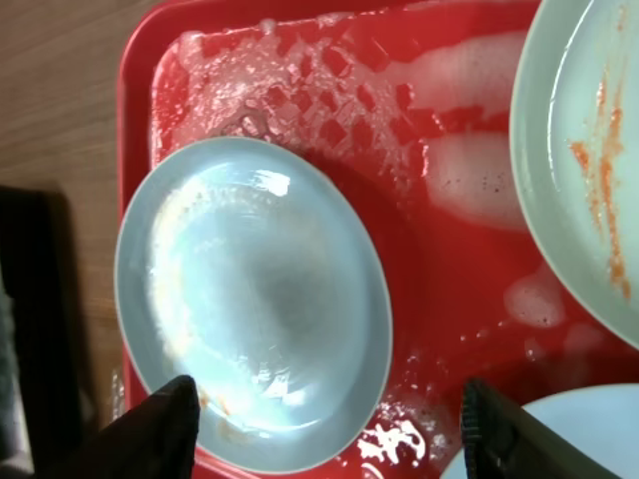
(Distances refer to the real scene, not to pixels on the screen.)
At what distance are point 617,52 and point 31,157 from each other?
15.35 inches

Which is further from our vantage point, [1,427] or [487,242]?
[1,427]

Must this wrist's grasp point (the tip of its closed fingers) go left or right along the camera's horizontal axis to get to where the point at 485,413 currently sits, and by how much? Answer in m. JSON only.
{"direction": "right", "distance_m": 0.029}

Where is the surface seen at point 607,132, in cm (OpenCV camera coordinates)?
(10.7, -4.0, 15.7)

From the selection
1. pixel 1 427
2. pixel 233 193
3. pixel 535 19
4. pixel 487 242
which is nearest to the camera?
pixel 535 19

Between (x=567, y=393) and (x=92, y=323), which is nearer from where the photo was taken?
(x=567, y=393)

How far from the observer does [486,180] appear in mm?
184

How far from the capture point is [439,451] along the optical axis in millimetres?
208

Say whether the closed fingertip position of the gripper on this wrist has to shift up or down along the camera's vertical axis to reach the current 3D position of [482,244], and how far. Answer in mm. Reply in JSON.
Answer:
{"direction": "up", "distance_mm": 32}

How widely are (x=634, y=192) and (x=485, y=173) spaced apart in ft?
0.178

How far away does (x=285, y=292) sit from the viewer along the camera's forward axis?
237mm

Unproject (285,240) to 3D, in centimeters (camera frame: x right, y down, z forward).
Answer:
(-1.8, 0.0, 23.4)

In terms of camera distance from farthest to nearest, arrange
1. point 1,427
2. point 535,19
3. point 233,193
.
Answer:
point 1,427 > point 233,193 > point 535,19

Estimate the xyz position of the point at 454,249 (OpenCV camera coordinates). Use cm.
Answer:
(6.1, 0.5, 19.3)

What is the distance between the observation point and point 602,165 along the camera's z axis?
0.159 m

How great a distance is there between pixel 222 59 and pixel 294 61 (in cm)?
4.7

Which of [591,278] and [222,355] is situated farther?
[222,355]

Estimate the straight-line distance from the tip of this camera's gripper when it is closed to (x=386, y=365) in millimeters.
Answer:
112

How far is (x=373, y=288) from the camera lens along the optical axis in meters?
0.211

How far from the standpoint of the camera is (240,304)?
253 mm

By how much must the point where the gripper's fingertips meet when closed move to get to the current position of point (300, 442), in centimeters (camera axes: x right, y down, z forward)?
(-1.2, 7.5, 13.9)

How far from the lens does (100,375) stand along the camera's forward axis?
335 mm

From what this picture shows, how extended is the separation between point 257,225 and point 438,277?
0.102m

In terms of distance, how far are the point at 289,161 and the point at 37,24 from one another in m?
0.252

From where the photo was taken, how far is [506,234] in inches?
7.18

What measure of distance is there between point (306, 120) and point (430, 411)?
0.157 metres

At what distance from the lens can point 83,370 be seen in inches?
13.63
